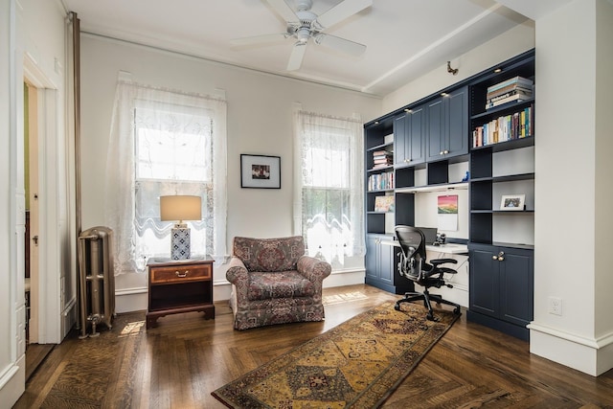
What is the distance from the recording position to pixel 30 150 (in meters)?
2.66

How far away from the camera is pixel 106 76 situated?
342cm

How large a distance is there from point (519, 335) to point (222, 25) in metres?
4.07

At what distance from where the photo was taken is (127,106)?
3.46 meters

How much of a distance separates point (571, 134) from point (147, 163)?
3.92 m

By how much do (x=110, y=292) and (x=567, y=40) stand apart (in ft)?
14.4

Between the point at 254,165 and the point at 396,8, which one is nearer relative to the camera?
the point at 396,8

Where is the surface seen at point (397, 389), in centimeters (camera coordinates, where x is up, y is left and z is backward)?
(-117, -57, -201)

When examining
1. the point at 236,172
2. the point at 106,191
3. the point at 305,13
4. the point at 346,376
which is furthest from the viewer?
the point at 236,172

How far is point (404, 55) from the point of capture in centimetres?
391

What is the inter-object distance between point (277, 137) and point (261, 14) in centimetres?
153

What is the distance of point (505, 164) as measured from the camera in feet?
10.9

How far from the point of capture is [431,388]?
2021 mm

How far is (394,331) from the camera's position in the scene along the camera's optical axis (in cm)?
295

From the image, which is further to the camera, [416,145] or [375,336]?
[416,145]

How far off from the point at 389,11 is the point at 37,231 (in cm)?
367

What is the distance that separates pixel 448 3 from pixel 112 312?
171 inches

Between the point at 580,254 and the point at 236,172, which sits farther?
the point at 236,172

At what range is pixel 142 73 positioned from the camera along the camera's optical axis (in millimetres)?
3590

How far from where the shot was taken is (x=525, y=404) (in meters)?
1.85

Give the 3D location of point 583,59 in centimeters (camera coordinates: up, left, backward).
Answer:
(104, -200, -229)

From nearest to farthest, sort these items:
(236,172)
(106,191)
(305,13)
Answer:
(305,13), (106,191), (236,172)

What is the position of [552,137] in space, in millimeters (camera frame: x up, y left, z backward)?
(521, -1910, -2471)
